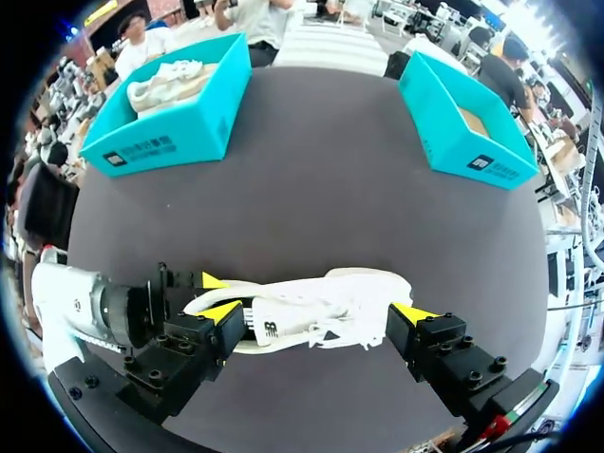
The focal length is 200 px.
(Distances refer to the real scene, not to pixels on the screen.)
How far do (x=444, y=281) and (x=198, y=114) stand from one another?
482 millimetres

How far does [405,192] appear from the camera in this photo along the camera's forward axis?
0.327 metres

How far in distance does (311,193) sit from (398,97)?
1.257 ft

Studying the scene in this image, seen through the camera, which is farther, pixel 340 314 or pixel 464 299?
pixel 464 299

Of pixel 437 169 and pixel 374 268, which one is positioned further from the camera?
pixel 437 169

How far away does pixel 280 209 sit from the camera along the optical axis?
31.3 centimetres

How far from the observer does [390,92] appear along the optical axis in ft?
1.334

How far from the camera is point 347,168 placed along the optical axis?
0.335 metres

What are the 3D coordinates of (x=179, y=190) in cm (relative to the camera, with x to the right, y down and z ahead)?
(-23.1, -6.8, 32.0)

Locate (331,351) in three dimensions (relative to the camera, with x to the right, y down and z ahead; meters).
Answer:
(0.042, 0.188, 0.255)

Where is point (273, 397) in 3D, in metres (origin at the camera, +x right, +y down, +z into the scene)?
(-0.053, 0.272, 0.231)

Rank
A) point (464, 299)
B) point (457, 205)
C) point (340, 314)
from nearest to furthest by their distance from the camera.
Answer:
1. point (340, 314)
2. point (464, 299)
3. point (457, 205)

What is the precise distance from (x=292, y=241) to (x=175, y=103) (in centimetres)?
44.7

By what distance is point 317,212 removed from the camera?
0.313 metres

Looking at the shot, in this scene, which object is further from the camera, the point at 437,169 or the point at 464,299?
the point at 437,169

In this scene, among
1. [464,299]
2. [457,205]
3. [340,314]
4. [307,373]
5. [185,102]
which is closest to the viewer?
[340,314]

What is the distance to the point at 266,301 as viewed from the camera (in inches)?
7.45

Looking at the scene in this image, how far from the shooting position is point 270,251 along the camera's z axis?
0.968 feet

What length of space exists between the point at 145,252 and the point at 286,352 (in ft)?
1.001

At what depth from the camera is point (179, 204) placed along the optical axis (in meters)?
0.312

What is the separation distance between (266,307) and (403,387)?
0.297m

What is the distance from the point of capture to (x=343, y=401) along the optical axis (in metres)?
0.229

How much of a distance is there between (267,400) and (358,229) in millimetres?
324
